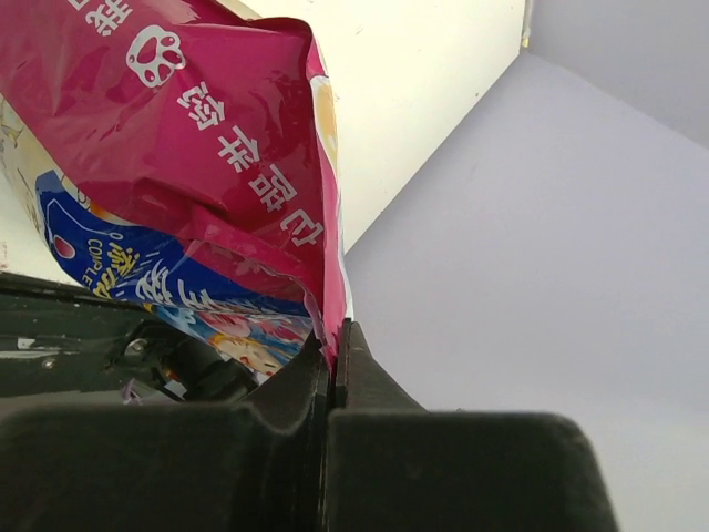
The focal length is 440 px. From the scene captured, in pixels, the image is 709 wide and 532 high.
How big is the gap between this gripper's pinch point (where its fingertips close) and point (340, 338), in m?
0.03

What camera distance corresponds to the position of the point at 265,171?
0.15 meters

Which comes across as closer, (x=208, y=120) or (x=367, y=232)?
(x=208, y=120)

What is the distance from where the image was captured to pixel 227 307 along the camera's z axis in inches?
6.40

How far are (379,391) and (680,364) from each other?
32.13 inches

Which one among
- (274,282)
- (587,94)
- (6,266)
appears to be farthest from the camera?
(587,94)

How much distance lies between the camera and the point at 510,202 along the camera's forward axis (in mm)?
824

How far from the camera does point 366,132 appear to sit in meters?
0.62

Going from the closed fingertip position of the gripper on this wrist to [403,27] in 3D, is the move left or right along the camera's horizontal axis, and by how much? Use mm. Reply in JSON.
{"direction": "right", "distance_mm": 63}

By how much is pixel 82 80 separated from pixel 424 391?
73.4 cm

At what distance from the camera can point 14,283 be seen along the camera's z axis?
363mm

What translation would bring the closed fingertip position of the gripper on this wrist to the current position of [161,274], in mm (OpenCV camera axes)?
(-71, -18, 21)

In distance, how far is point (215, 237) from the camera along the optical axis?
146 millimetres

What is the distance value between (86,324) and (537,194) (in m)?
0.75

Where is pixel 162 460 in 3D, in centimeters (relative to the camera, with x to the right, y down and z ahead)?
(-1.4, 1.4, 3.1)

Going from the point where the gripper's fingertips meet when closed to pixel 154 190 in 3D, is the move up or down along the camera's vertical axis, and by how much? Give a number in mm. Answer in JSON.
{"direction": "up", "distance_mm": 48}

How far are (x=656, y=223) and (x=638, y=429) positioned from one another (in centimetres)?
35.0

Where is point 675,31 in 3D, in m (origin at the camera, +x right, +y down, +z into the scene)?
(0.455, -0.343, 0.615)

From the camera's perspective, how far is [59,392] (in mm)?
490

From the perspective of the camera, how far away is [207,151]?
15.2 cm

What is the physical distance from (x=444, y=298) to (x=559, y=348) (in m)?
0.22

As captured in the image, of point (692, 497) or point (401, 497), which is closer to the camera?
point (401, 497)

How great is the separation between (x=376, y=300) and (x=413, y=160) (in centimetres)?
27.8

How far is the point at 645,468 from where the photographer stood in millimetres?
684

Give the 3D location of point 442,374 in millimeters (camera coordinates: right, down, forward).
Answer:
(157, 189, 798)

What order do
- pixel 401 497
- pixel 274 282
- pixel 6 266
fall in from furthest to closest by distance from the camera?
pixel 6 266 > pixel 274 282 > pixel 401 497

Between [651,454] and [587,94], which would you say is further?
[587,94]
